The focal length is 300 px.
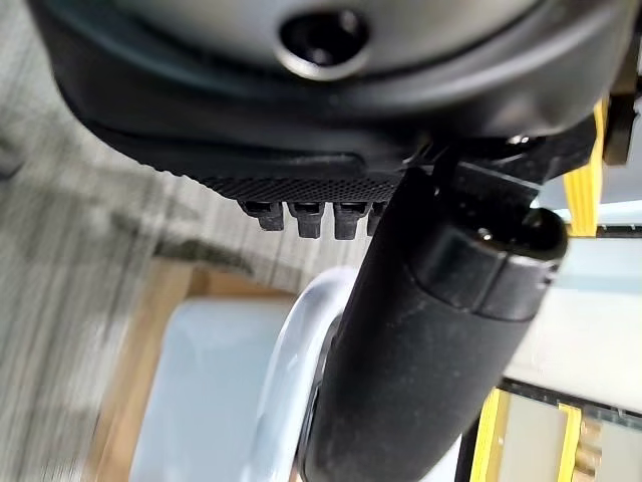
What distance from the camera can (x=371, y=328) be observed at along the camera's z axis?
67 mm

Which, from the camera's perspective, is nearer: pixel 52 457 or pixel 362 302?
pixel 362 302

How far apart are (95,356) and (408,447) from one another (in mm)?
595

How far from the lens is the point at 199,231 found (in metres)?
0.613

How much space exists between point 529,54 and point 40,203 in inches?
23.75

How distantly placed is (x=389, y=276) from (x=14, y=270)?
0.582 metres

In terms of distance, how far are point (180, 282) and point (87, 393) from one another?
9.33 inches

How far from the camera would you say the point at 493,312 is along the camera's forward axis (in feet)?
0.189

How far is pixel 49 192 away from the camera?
44.7 cm

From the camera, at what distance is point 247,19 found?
0.136ft

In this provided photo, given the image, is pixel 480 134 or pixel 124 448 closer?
pixel 480 134

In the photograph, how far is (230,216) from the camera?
2.174ft

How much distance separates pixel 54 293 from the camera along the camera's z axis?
1.492 feet

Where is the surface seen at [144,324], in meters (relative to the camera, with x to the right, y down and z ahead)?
(-0.311, 0.118, 0.503)

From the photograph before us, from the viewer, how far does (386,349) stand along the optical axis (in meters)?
0.066

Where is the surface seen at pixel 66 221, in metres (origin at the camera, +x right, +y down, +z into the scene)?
(-0.405, -0.048, 0.463)

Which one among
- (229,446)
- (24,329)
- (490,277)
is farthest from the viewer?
(24,329)

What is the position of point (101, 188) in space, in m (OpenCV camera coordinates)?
(-0.374, -0.104, 0.493)

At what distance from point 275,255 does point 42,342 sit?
0.437 metres

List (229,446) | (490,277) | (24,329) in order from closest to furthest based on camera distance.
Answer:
(490,277)
(229,446)
(24,329)

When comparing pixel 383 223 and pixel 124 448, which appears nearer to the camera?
pixel 383 223

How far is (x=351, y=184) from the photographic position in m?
0.084

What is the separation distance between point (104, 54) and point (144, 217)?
581mm
